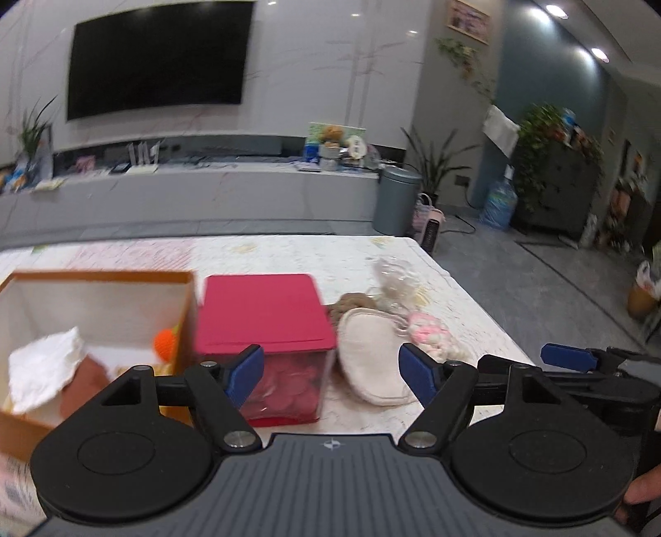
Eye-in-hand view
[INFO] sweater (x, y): Not found.
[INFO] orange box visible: True.
